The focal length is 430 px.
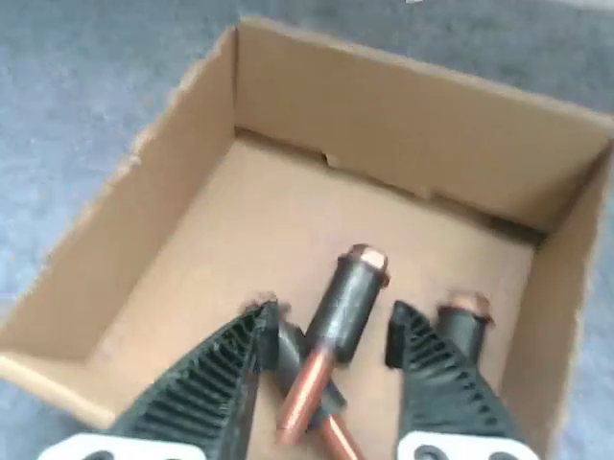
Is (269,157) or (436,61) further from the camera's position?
(436,61)

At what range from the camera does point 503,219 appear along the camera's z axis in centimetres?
18.9

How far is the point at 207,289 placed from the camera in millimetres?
178

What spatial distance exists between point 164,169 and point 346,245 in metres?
0.080

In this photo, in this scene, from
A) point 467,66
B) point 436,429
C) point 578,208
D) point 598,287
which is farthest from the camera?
point 467,66

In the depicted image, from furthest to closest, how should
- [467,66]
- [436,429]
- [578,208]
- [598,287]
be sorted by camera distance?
1. [467,66]
2. [598,287]
3. [578,208]
4. [436,429]

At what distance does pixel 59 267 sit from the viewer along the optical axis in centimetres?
13.4

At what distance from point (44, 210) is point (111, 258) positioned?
6.9 centimetres

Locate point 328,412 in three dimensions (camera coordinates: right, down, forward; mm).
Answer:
(3, 60, 142)

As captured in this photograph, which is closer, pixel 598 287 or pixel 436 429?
pixel 436 429

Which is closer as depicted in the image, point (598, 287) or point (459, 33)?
point (598, 287)

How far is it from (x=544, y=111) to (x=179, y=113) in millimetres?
133

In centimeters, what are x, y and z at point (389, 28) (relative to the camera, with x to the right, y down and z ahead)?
(4.1, -11.6, 25.0)

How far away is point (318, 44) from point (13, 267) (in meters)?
0.159

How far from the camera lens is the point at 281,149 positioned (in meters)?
0.209

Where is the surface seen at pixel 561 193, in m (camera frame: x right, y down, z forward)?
(0.094, -0.014, 0.167)

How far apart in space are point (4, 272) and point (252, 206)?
4.28 inches

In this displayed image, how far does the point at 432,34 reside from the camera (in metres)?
0.247

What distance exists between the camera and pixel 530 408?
130 millimetres

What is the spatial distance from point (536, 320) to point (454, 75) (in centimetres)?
9.2

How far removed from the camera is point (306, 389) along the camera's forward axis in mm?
135

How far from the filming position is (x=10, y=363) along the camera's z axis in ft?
0.384

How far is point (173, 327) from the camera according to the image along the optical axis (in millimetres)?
171
